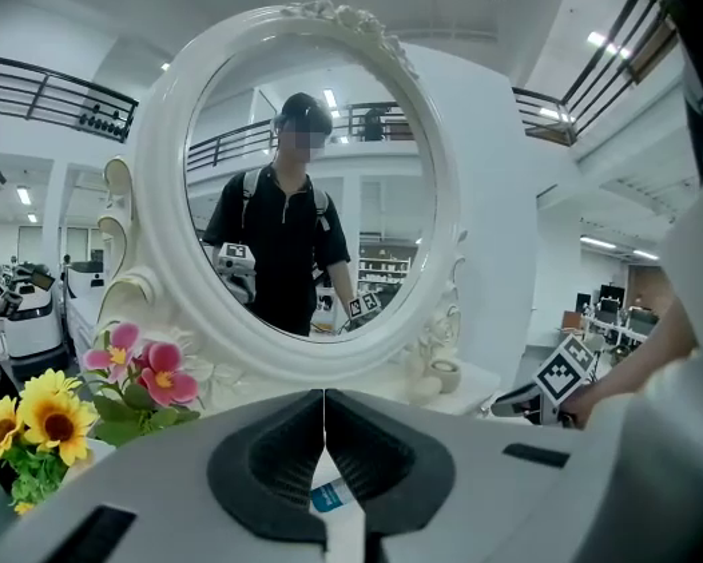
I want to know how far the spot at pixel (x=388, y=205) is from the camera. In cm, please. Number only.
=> 269.5
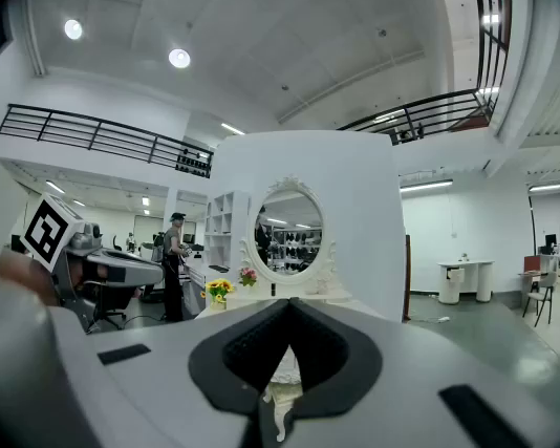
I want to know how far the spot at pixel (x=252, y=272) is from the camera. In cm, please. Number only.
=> 90.6
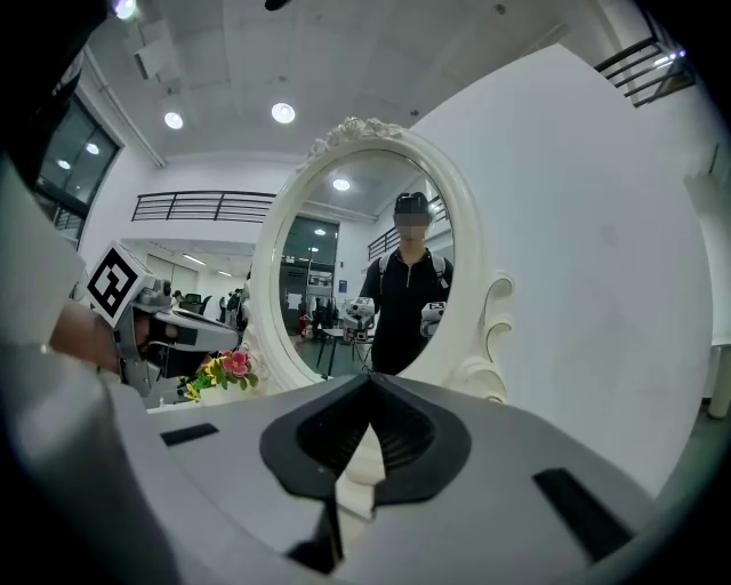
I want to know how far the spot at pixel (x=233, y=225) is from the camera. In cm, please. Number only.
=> 299.8
